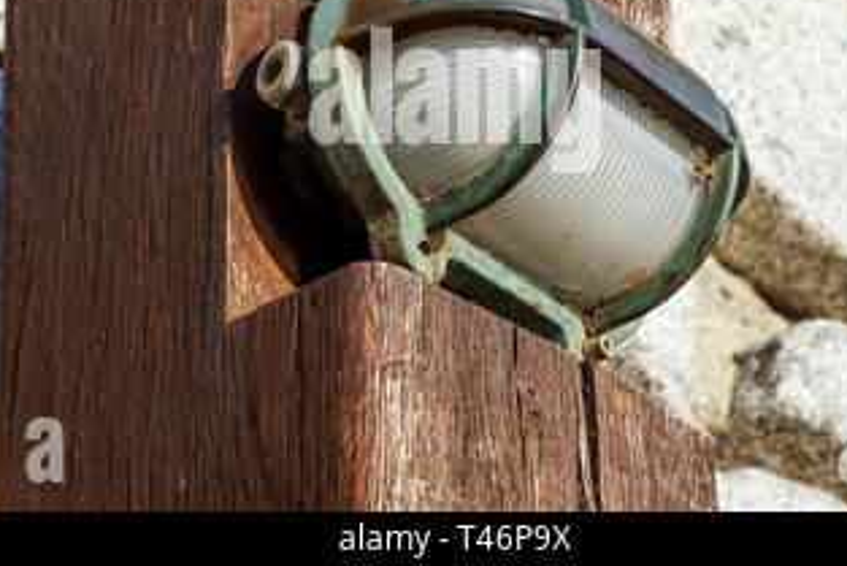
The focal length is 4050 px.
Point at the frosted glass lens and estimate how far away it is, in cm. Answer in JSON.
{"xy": [569, 190], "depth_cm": 163.9}
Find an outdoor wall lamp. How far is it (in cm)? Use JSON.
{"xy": [512, 136], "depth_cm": 159.3}
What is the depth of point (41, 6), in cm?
171.3
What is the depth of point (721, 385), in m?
2.19
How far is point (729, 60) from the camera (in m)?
2.28
